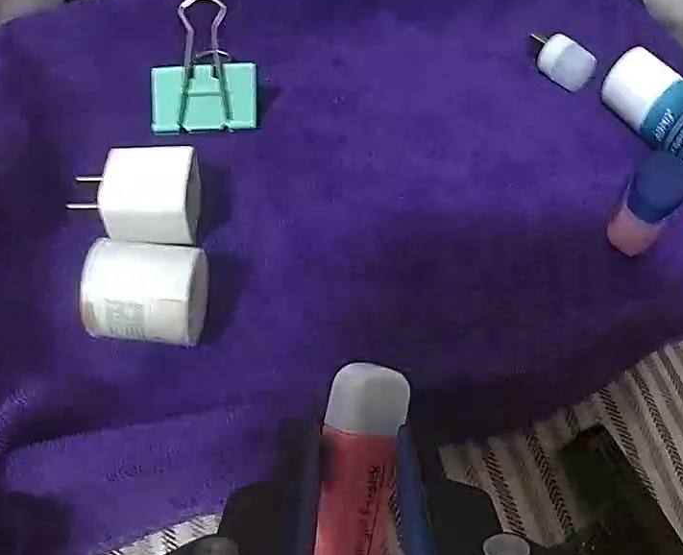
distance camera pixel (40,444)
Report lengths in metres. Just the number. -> 0.118
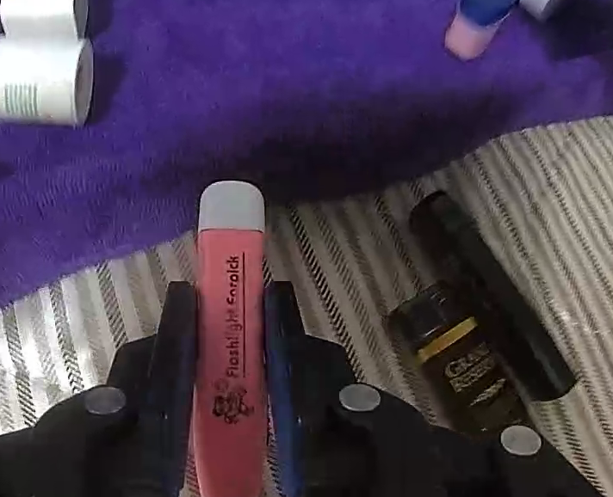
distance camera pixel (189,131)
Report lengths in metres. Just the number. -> 0.170
